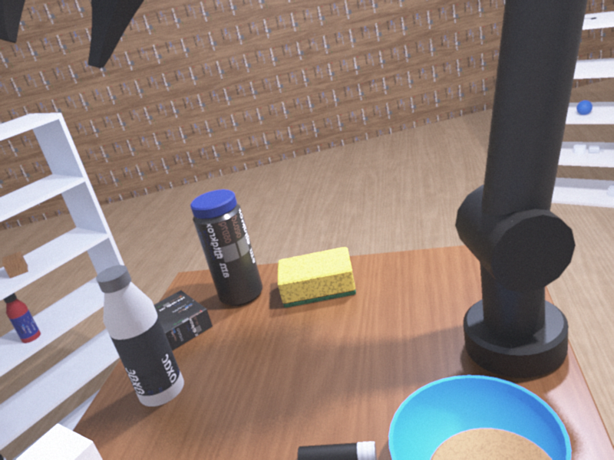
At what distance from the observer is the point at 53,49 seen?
301.0 cm

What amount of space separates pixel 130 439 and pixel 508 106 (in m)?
0.46

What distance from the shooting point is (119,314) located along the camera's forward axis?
1.680ft

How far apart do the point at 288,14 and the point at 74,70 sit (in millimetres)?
1282

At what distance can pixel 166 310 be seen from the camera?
0.67 m

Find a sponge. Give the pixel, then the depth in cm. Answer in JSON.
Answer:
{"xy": [315, 277], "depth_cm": 65.3}

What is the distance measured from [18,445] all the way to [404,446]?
5.265 ft

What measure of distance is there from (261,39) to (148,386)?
2.92 meters

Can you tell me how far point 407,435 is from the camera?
0.44 meters

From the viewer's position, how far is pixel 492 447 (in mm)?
281

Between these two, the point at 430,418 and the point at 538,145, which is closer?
the point at 538,145

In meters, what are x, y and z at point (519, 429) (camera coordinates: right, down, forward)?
(0.173, 0.162, 0.431)

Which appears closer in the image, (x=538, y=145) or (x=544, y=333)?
(x=538, y=145)

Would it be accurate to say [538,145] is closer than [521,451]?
No

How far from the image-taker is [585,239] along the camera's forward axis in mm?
1980

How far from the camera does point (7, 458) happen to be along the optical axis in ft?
5.18

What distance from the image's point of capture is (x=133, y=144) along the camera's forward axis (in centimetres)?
330.3

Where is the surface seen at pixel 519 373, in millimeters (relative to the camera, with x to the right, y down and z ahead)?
(194, 132, 486)
